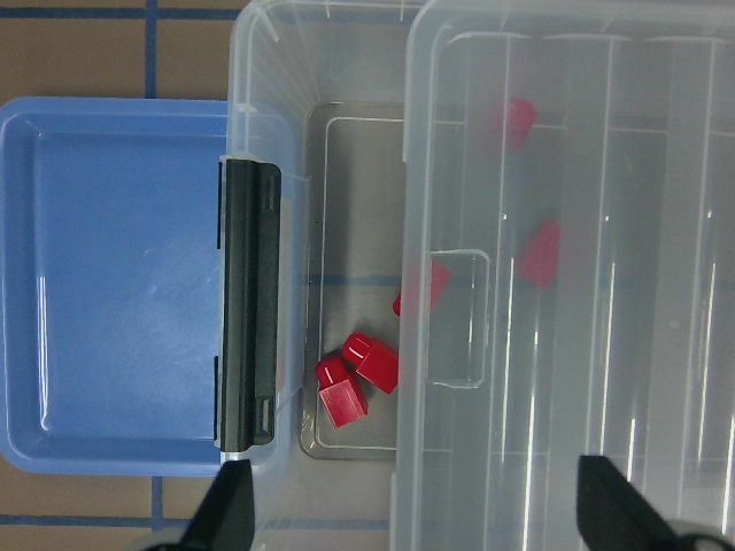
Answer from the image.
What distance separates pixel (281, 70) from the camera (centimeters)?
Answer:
37
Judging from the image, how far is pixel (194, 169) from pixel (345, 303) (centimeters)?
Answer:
18
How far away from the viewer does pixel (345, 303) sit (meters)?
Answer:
0.49
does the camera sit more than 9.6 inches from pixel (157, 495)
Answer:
Yes.
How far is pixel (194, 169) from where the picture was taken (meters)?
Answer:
0.48
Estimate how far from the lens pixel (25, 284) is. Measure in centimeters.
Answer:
48
